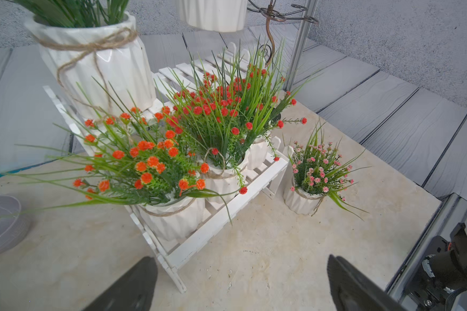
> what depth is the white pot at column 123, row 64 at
6.9 inches.
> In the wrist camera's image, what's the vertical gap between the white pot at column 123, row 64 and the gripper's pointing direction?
3.4 inches up.
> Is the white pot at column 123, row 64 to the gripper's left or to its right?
Left.
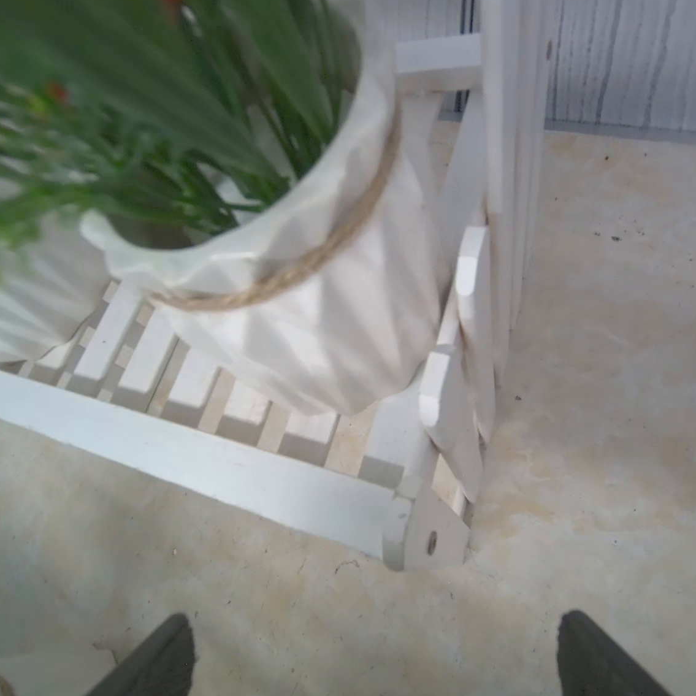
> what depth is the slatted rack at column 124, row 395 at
6.8 inches.
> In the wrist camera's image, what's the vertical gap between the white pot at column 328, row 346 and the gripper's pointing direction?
2.0 inches up.
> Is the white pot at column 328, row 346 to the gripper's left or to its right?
Left.
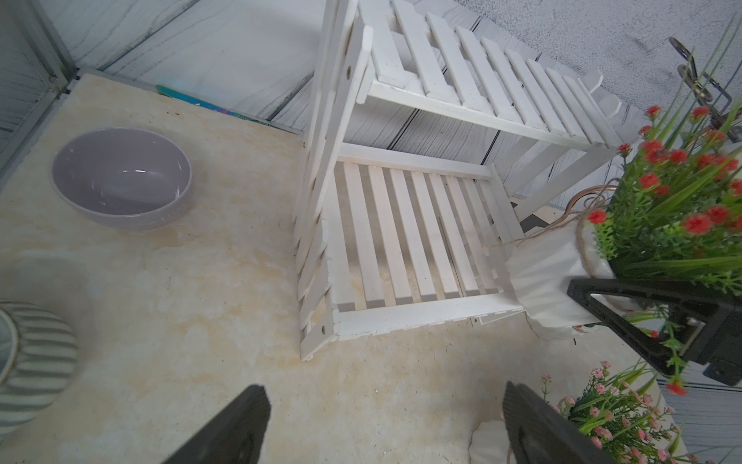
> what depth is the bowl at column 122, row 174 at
12.2 inches.
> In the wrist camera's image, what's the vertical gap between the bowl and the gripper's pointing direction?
0.7 inches up.
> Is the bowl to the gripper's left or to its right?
Left.
